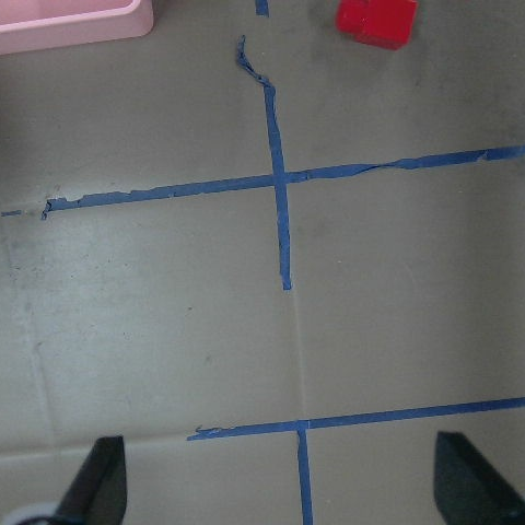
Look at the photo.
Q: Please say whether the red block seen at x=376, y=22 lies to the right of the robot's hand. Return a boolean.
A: True
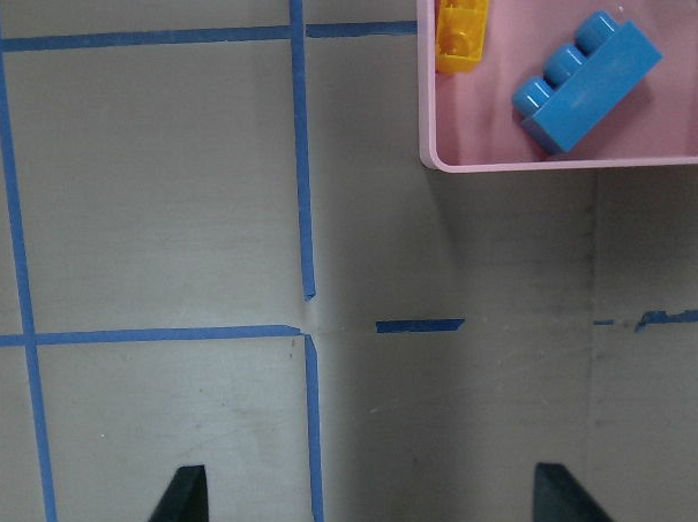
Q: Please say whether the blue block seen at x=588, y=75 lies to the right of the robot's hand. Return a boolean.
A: True
